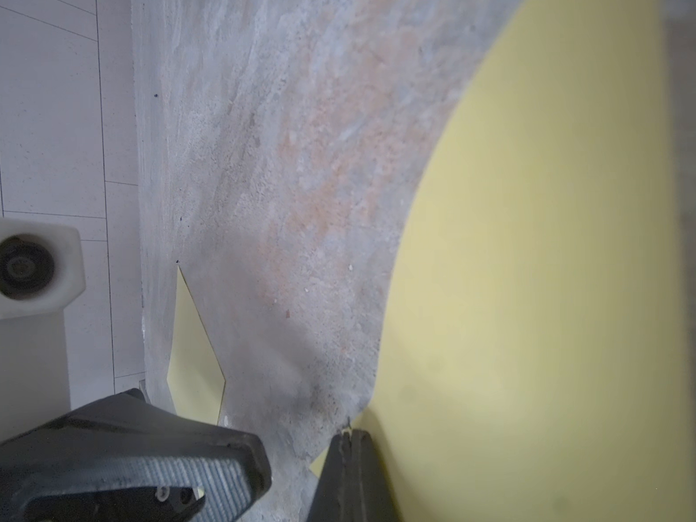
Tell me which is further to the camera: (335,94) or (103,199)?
(103,199)

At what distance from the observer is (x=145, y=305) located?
49.4 centimetres

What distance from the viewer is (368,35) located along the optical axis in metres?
0.094

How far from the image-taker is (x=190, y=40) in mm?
242

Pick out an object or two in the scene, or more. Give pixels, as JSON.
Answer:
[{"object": "lifted paper", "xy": [536, 271]}]

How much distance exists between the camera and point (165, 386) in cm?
36.6

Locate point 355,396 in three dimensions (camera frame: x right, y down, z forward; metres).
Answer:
(0.003, 0.043, 0.099)

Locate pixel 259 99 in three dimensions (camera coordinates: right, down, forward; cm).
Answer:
(-4.4, -7.4, 15.1)

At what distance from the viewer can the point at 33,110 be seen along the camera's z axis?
1.607 ft

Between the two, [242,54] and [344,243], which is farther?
[242,54]

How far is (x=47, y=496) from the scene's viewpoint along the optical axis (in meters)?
0.097

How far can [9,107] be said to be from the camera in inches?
18.65

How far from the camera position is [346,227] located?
0.102 meters

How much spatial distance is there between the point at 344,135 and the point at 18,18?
2.310ft

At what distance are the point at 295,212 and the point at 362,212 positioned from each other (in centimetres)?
4.1

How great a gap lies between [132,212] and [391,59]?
64.0 cm

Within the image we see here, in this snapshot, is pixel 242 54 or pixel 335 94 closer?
pixel 335 94

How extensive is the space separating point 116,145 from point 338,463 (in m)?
0.683
